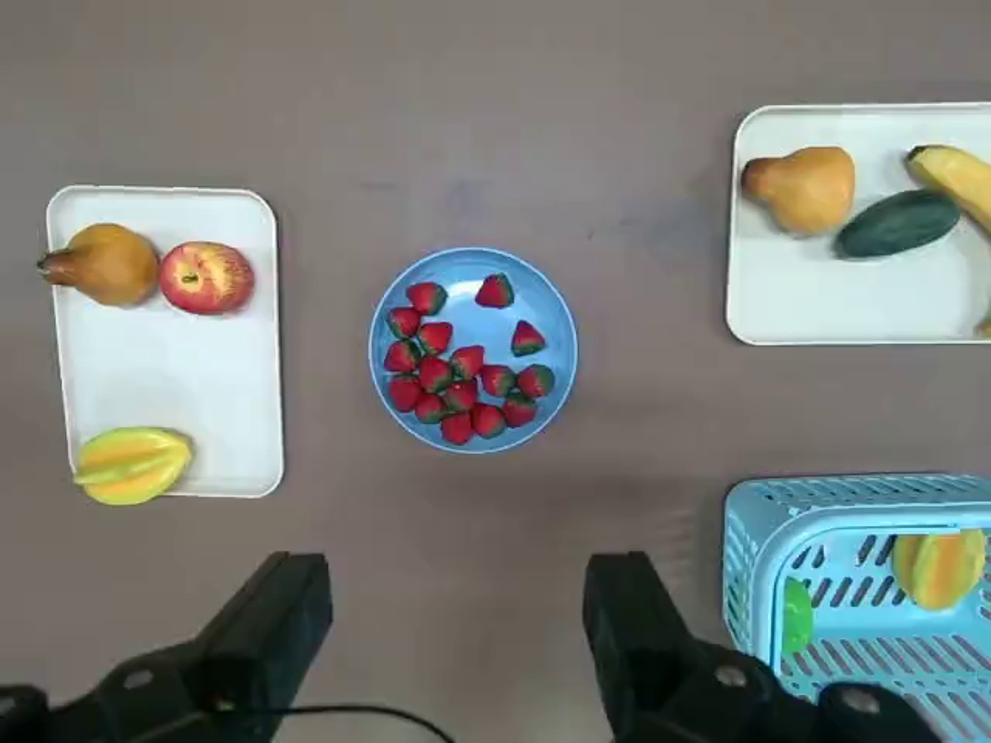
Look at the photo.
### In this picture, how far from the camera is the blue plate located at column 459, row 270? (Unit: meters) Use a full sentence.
The blue plate located at column 459, row 270 has a depth from the camera of 0.573 m.

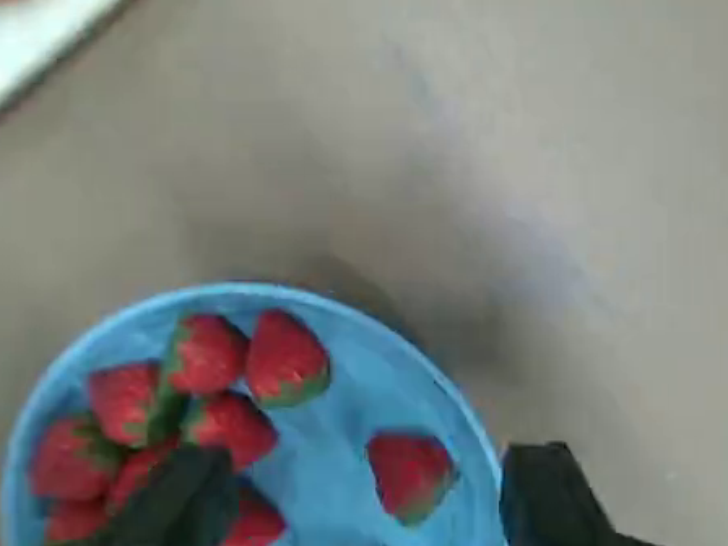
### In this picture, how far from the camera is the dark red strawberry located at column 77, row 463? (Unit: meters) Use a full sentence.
The dark red strawberry located at column 77, row 463 has a depth from the camera of 0.234 m.

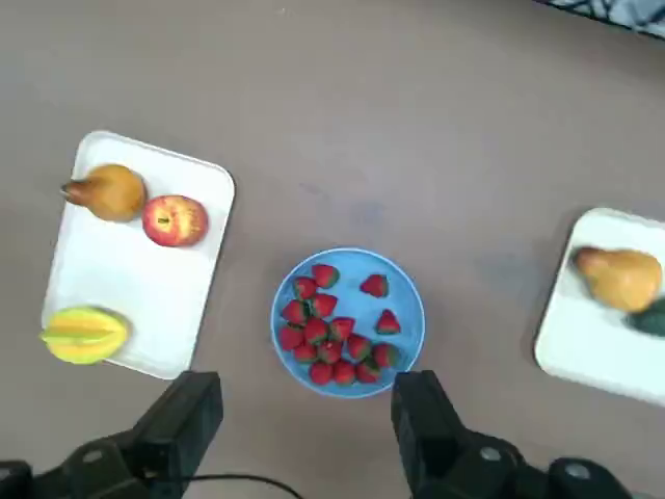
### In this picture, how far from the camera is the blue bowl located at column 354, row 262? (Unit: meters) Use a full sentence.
The blue bowl located at column 354, row 262 has a depth from the camera of 0.527 m.

